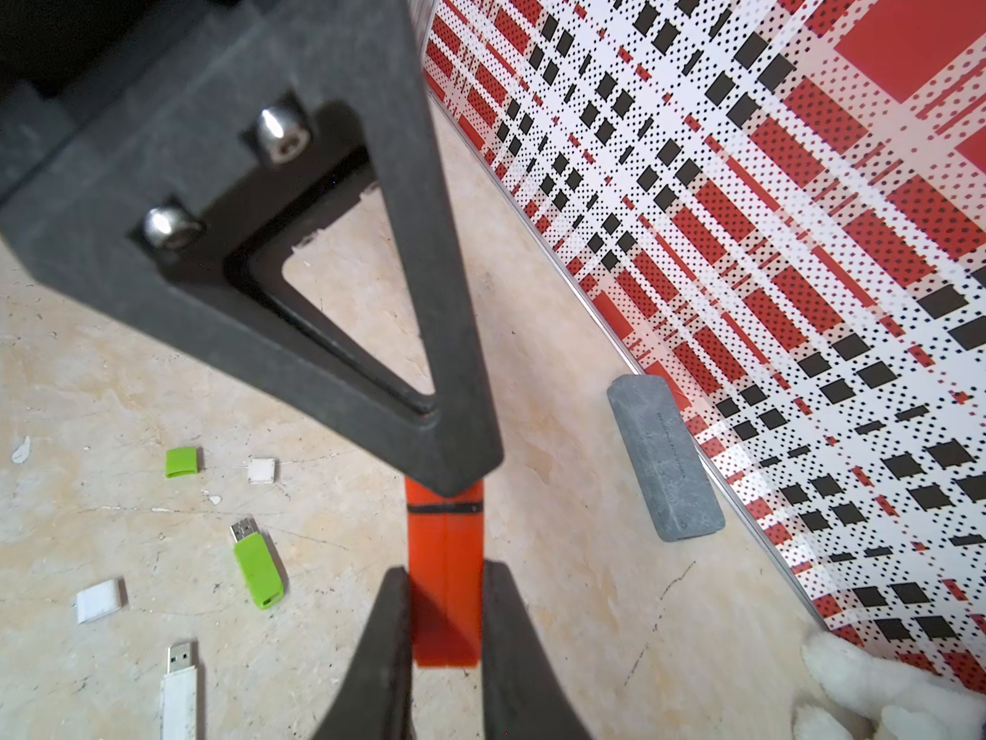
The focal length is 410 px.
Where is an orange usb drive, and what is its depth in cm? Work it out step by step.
Location: (445, 615)
Edge pixels: (409, 573), (483, 572)
Apparent span = √((483 - 409)² + (573 - 572)²) = 74 px
Physical span ≈ 1.6 cm
Depth = focal length × physical span / apparent span = 410 × 1.6 / 74 = 8.9 cm
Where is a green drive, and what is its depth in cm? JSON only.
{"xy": [260, 571], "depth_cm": 27.6}
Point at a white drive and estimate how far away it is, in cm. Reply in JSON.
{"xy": [180, 695], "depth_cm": 23.5}
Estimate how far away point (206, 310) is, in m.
0.07
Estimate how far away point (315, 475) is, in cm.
32.6
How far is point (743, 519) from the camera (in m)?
0.49
